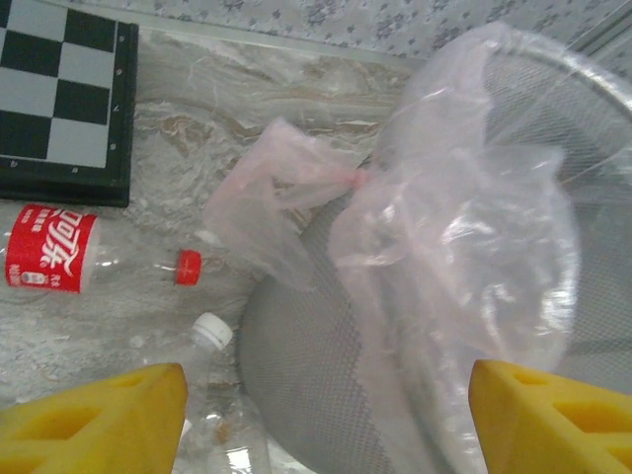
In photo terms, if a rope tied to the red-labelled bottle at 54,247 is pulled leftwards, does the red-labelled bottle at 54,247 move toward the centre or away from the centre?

away from the centre

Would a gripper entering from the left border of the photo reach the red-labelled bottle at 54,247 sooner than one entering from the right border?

yes

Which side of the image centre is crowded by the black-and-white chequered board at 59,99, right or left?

left

